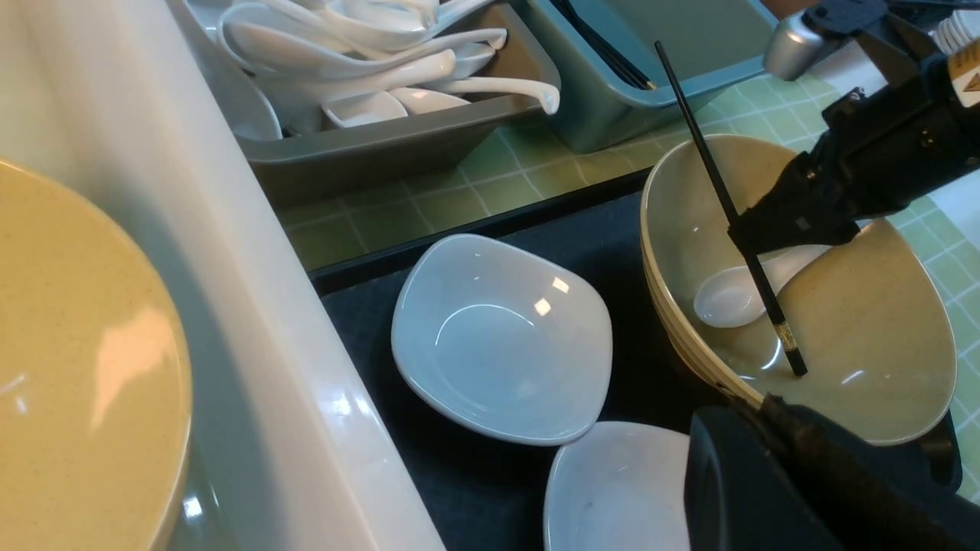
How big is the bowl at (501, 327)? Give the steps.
True span ≈ 12.9 cm
Edge pixels: (398, 299), (608, 385)
Span in pixels = √((608 - 398)² + (385 - 299)²) = 227 px
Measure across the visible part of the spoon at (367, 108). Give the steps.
True span ≈ 4.5 cm
Edge pixels: (327, 116), (400, 102)
Span in pixels = √((400 - 327)² + (116 - 102)²) = 74 px
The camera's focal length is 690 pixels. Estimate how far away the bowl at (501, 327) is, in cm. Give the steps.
Depth = focal length · true span / span in pixels = 690 · 12.9 / 227 = 39.2 cm
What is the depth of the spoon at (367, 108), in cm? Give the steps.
Depth = focal length · true span / span in pixels = 690 · 4.5 / 74 = 42.0 cm
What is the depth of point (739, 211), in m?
0.49
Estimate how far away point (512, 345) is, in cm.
42.1
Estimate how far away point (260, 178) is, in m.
0.37
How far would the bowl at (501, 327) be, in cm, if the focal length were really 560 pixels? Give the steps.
Depth = focal length · true span / span in pixels = 560 · 12.9 / 227 = 31.8 cm
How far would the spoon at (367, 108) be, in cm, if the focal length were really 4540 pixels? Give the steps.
Depth = focal length · true span / span in pixels = 4540 · 4.5 / 74 = 276.1 cm
